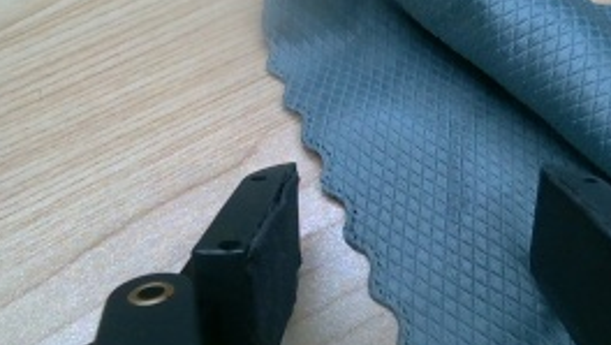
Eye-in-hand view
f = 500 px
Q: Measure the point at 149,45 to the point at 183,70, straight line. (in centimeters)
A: approx. 1.5cm
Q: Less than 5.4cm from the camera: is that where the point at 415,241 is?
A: nope
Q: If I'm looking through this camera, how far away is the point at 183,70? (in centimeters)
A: approx. 14.2cm
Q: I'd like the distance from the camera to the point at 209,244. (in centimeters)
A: approx. 7.0cm
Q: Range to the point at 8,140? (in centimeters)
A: approx. 13.5cm
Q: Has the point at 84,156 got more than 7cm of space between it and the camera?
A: yep
